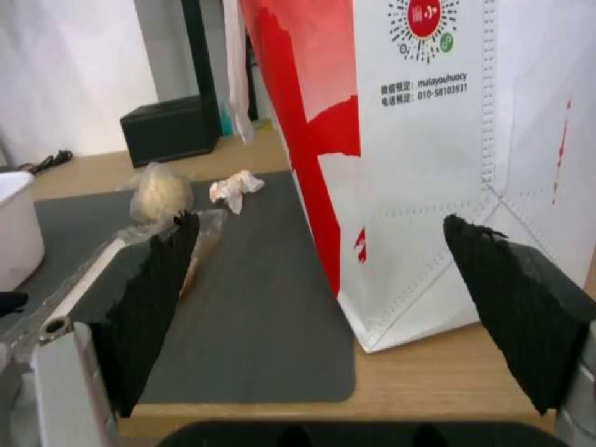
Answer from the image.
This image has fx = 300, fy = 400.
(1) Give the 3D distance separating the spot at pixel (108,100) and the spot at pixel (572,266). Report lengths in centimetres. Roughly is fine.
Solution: 104
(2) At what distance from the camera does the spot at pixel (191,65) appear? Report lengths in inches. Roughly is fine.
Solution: 40
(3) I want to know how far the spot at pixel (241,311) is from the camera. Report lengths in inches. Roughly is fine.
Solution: 13
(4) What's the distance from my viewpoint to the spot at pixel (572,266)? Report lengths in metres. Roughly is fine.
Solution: 0.24
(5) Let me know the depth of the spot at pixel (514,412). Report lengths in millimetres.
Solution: 217
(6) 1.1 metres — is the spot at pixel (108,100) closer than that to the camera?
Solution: yep
